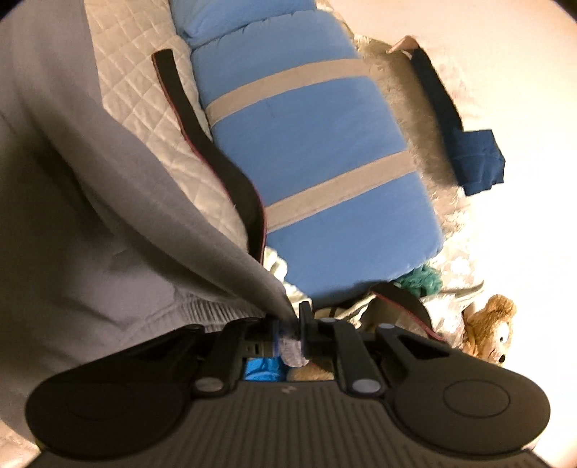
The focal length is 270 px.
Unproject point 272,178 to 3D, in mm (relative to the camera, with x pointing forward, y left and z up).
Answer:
(444, 26, 113)

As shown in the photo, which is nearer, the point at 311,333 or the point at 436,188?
the point at 311,333

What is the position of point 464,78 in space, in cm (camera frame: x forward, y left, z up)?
(41.5, -40.0, 37.8)

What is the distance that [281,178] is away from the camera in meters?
0.443

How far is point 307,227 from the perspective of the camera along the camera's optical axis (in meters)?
0.452

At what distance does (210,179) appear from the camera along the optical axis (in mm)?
383

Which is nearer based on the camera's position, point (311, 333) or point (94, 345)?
point (311, 333)

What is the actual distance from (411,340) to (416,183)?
18.16 inches

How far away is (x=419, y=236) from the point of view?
0.463m

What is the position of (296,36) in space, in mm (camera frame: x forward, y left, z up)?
(415, -18, 419)

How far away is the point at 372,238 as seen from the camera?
0.454 m

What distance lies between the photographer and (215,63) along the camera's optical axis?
0.429 meters

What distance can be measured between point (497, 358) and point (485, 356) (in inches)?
1.67

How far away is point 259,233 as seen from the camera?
0.423 metres

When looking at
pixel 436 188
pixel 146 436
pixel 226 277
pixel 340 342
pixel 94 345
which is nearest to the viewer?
pixel 146 436

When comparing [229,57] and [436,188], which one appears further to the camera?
[436,188]

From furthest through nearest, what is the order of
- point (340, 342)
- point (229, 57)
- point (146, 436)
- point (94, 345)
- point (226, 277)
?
point (229, 57) > point (94, 345) > point (226, 277) > point (340, 342) > point (146, 436)

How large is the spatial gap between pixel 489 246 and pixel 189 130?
2.456 ft

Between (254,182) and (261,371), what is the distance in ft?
1.002

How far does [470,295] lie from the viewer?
55.2cm

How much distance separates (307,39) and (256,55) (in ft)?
0.360

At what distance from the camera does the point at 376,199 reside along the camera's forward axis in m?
0.446

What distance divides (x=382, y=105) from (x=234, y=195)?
0.331 m
